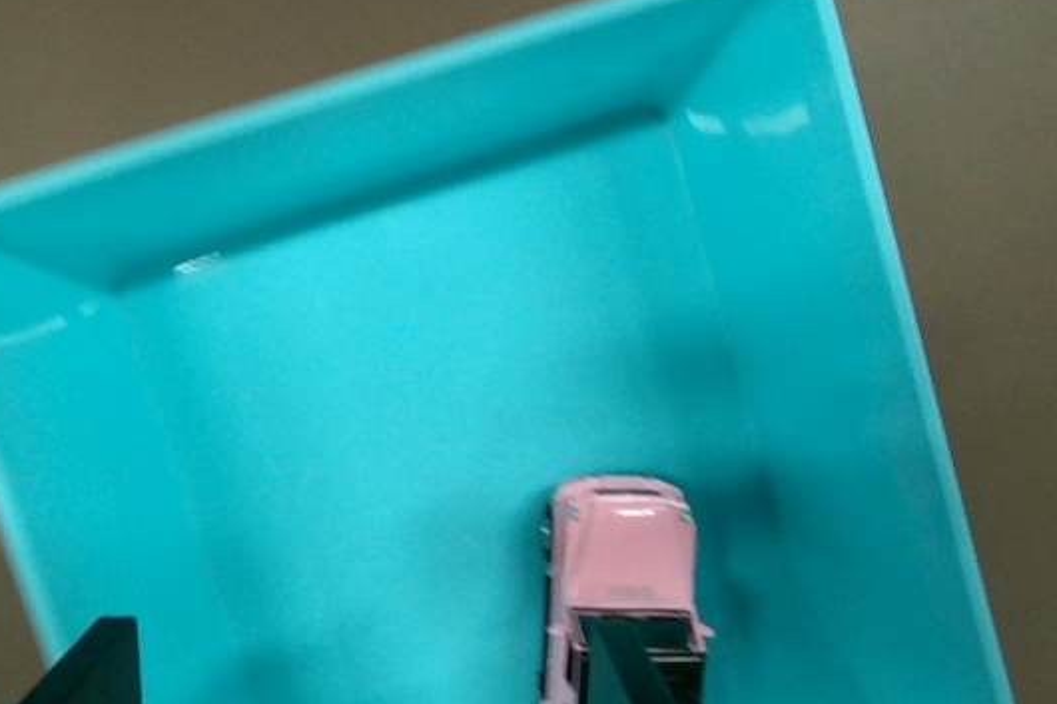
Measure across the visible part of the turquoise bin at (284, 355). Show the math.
True size: about 24.3 cm
Edges: (30, 615), (930, 385)
Size in pixels = sqrt((930 - 30)^2 + (615 - 385)^2) = 929 px
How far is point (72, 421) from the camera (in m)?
0.240
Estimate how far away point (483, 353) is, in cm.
29.5
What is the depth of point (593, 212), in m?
0.290
